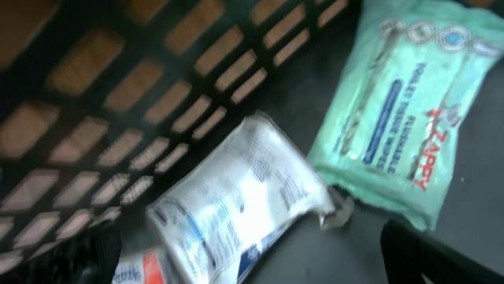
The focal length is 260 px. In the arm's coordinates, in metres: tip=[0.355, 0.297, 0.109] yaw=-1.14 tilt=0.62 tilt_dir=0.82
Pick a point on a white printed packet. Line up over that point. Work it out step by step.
White printed packet: at (245, 198)
Where the gripper would land: (275, 211)
Error right in the image ≈ -0.017 m
Error up in the image ≈ 0.008 m
Image right, in the arm's axes = (cos(yaw), sin(yaw)) = (cos(-1.14), sin(-1.14)) = (0.418, -0.909)
Image up, in the arm's axes = (-sin(yaw), cos(yaw)) = (0.909, 0.418)
Move = error right * image right + error up * image up = -0.017 * (0.418, -0.909) + 0.008 * (0.909, 0.418) = (0.000, 0.019) m
Target = tip + move = (0.355, 0.297) + (0.000, 0.019) = (0.355, 0.316) m
Distance to move = sqrt(0.000^2 + 0.019^2) = 0.019 m
Lined up to begin with (within 0.02 m)? 0.019 < 0.02, so yes
